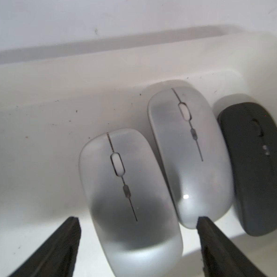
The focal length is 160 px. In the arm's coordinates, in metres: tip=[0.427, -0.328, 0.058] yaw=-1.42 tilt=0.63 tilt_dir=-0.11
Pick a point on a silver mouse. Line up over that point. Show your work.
Silver mouse: pixel (126, 192)
Spot straight below the gripper: (137, 217)
Gap right in the image: about -0.008 m
Gap up in the image: about 0.015 m
Image right, in the arm's axes = (cos(yaw), sin(yaw)) = (cos(-1.42), sin(-1.42)) = (0.150, -0.989)
Image up, in the arm's axes = (-sin(yaw), cos(yaw)) = (0.989, 0.150)
Move = gap right * image right + gap up * image up = -0.008 * (0.150, -0.989) + 0.015 * (0.989, 0.150) = (0.014, 0.010) m
New position = tip + move = (0.427, -0.328) + (0.014, 0.010) = (0.441, -0.318) m
Length of the move = sqrt(0.014^2 + 0.010^2) = 0.017 m
Lined up before moving (within 0.02 m)? 0.017 < 0.02, so yes
